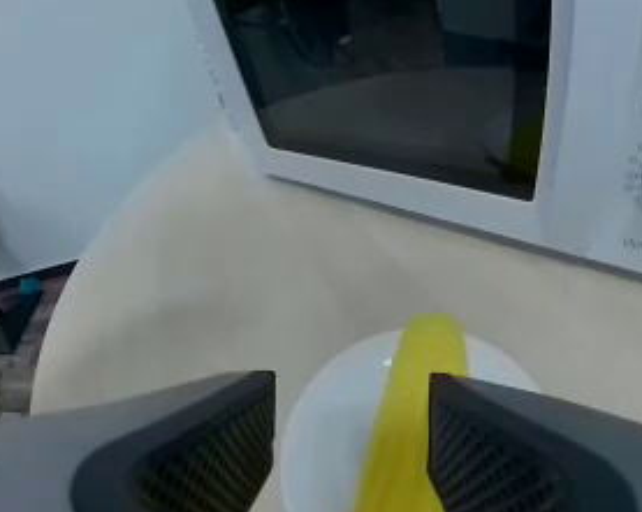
### Seen from the camera, which is farther off, the point at 307,56 or the corn cob @ 395,473?
the point at 307,56

### How far does the point at 411,425 lie from the point of view of this shot?
about 0.166m

### Which is the closer of the two, the point at 137,84 or the point at 499,316?
the point at 499,316

### How far is the point at 480,174 from where the picture was taken?
about 0.227m

### Estimate depth: the point at 568,207.
about 0.189m

### Depth reading at the point at 508,246?
about 0.261m

